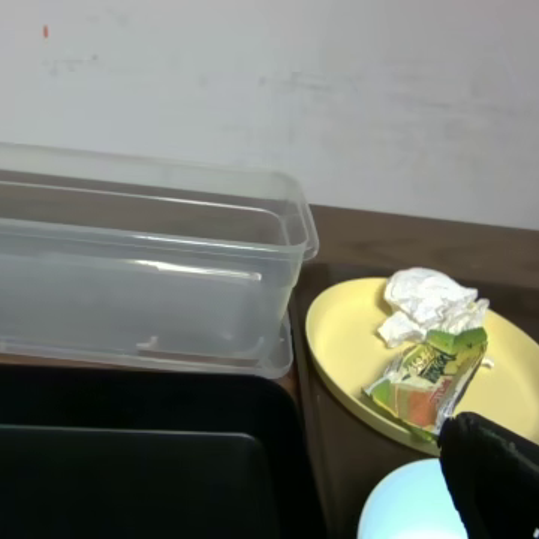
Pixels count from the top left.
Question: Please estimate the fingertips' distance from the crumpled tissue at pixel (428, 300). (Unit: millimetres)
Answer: The distance from the fingertips to the crumpled tissue at pixel (428, 300) is 347 mm.

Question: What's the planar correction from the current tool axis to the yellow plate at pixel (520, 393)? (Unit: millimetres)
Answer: The sideways and vertical offset from the gripper's axis to the yellow plate at pixel (520, 393) is 228 mm right and 164 mm down.

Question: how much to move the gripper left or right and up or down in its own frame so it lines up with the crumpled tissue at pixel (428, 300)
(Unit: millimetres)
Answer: To line the gripper up with the crumpled tissue at pixel (428, 300) in its own frame, it should move 177 mm right and 122 mm down.

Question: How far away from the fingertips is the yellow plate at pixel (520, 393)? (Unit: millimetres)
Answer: The yellow plate at pixel (520, 393) is located 350 mm from the end effector's fingertips.

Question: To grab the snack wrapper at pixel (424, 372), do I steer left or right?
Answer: Measured against the claw, the snack wrapper at pixel (424, 372) lies right.

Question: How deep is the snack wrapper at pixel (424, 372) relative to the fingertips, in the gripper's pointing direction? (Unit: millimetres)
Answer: Counting only the direction the gripper points, the snack wrapper at pixel (424, 372) is ahead of the jaw tips by 209 mm.

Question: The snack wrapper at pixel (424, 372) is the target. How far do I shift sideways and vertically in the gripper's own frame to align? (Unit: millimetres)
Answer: The in-plane displacement from the gripper axis to the snack wrapper at pixel (424, 372) amounts to 153 mm right and 146 mm down.

